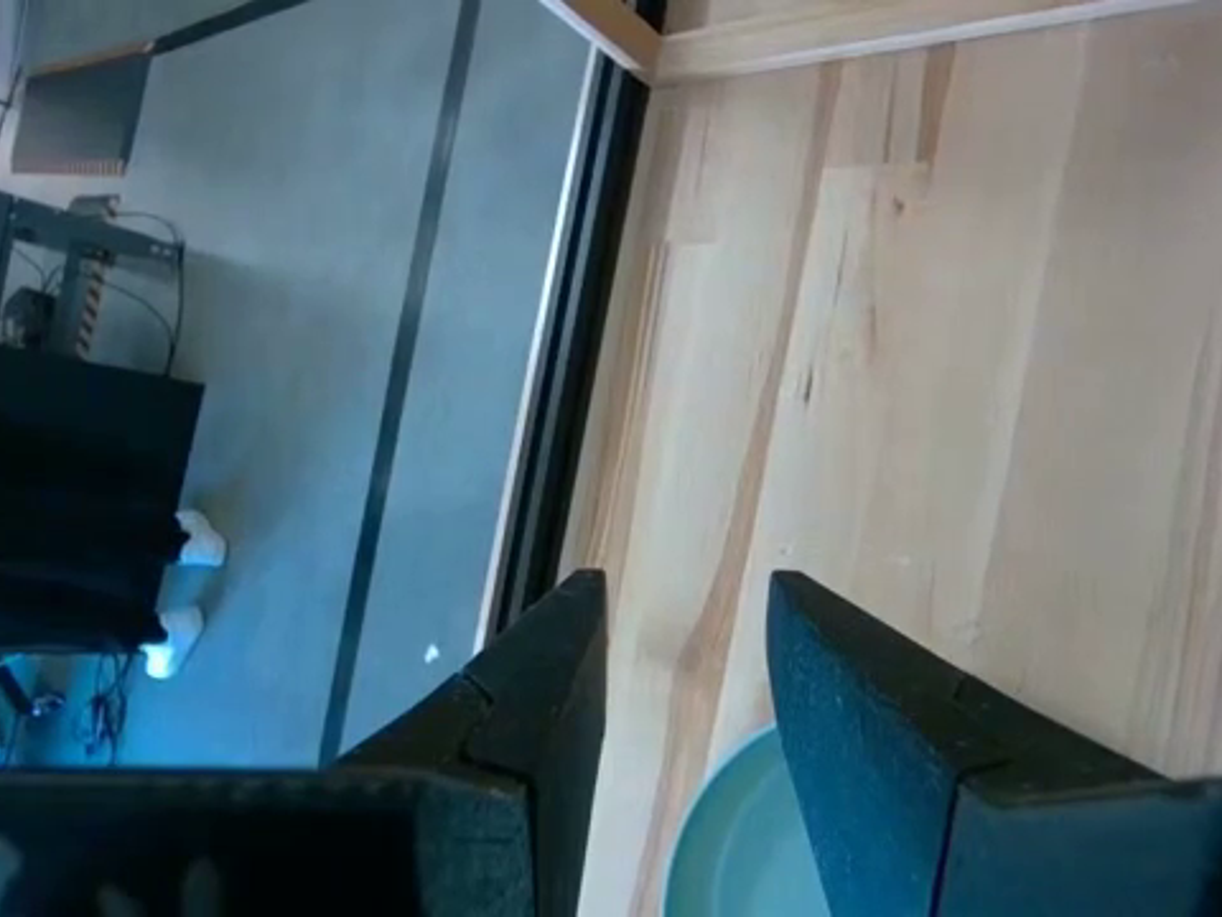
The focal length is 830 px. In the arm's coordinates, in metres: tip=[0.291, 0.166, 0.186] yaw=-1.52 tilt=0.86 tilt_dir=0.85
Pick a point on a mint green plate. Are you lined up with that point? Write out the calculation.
Mint green plate: at (744, 874)
Where the gripper would land if lowered straight down: (1056, 624)
Error right in the image ≈ -0.115 m
Error up in the image ≈ -0.091 m
Image right, in the arm's axes = (cos(yaw), sin(yaw)) = (cos(-1.52), sin(-1.52)) = (0.051, -0.999)
Image up, in the arm's axes = (-sin(yaw), cos(yaw)) = (0.999, 0.051)
Move = error right * image right + error up * image up = -0.115 * (0.051, -0.999) + (-0.091) * (0.999, 0.051) = (-0.097, 0.110) m
New position = tip + move = (0.291, 0.166) + (-0.097, 0.110) = (0.194, 0.276) m
Distance to move = sqrt((-0.097)^2 + 0.110^2) = 0.147 m
Lined up (within 0.02 m)? 0.147 >= 0.02, so no
